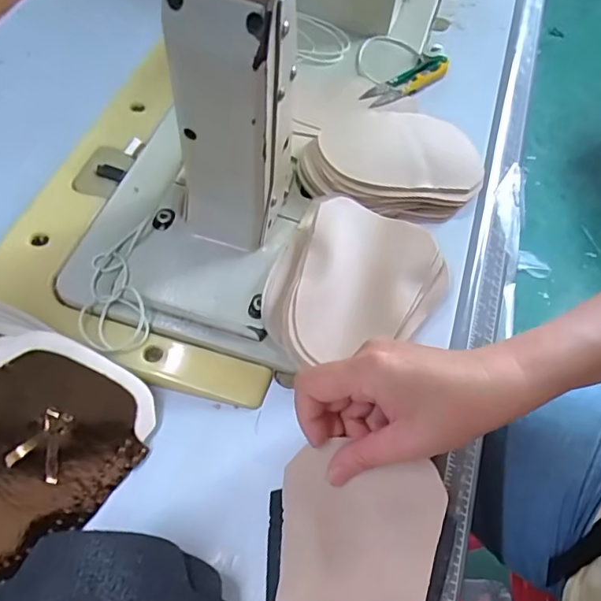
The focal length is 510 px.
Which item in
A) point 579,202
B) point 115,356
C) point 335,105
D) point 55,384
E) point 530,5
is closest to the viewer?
point 55,384

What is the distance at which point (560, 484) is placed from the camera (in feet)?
1.351

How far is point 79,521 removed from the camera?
279 mm

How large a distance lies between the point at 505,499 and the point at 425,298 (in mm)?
241

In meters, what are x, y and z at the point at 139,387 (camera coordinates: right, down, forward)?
(-0.096, 0.055, 0.316)

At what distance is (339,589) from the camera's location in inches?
9.65

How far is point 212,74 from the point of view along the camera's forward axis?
0.281m

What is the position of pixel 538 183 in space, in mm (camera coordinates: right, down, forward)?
(714, -345, 1504)

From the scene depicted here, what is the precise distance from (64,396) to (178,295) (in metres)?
0.090

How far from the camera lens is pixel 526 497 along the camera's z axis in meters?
0.427

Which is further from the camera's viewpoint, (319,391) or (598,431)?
(598,431)

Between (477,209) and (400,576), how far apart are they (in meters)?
0.286

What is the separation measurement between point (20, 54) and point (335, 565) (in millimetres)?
548

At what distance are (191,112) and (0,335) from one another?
162 mm

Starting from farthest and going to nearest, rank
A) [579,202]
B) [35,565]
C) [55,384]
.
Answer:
[579,202] > [55,384] > [35,565]

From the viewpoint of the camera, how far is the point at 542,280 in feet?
4.234

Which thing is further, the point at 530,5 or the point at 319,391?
the point at 530,5

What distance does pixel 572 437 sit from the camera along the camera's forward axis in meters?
0.421

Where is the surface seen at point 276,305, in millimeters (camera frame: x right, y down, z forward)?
(-14, 5, 339)

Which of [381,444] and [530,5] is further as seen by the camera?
[530,5]

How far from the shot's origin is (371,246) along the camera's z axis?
36.5 centimetres

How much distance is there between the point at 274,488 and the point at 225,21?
9.37 inches

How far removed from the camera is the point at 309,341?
1.042ft
